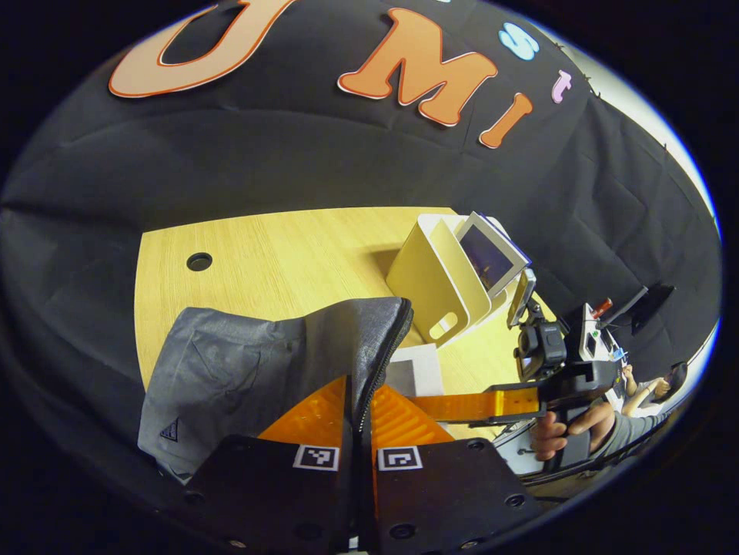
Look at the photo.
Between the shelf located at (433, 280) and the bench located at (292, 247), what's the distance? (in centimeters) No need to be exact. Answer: It's about 33 centimeters.
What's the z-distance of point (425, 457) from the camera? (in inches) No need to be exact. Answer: It's roughly 2 inches from the lens.
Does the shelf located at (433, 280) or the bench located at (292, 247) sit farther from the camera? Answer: The bench is further away.
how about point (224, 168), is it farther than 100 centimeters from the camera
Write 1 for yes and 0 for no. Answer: 0
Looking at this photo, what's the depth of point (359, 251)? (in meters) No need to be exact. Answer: The depth is 0.63 meters.
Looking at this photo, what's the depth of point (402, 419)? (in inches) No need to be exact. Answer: Maybe 3 inches.
